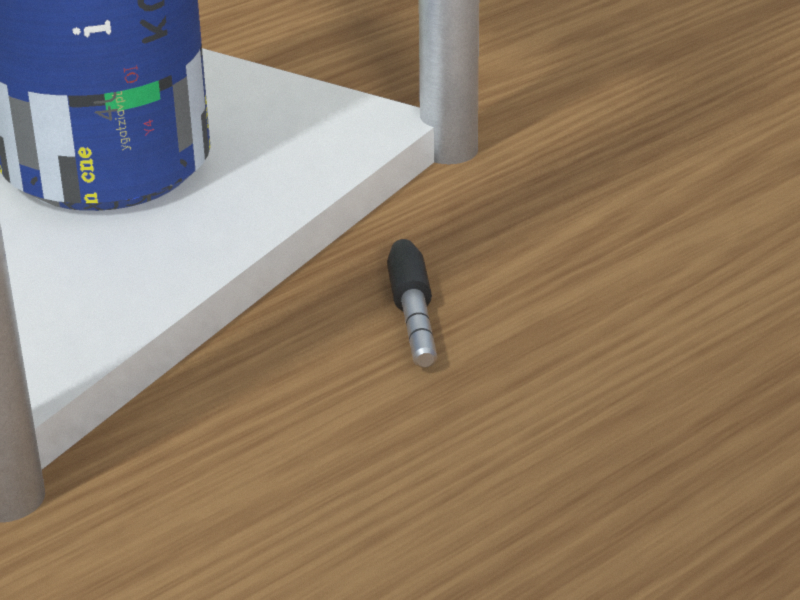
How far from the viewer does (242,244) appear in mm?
479

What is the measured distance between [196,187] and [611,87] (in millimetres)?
159

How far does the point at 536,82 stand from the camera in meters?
0.590

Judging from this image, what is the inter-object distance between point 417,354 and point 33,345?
9.8 centimetres

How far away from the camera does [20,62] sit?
18.41 inches

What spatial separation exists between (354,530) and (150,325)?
87 mm

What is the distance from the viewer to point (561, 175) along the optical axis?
534mm

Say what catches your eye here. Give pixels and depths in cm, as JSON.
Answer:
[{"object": "plug", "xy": [413, 298], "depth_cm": 46.2}]

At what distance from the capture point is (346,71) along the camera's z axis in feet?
1.967

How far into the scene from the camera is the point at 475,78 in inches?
20.90

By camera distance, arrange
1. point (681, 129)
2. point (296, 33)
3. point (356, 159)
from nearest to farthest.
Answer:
point (356, 159) < point (681, 129) < point (296, 33)

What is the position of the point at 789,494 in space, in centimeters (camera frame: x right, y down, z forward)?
(9.2, 4.6, 40.4)

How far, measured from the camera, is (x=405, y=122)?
0.539 meters

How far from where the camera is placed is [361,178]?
1.672 ft

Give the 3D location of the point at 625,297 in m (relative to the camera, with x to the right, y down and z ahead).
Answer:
(0.062, -0.001, 0.476)

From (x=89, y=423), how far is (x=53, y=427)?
14 millimetres

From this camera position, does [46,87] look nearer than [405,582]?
No

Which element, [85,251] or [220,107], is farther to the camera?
[220,107]
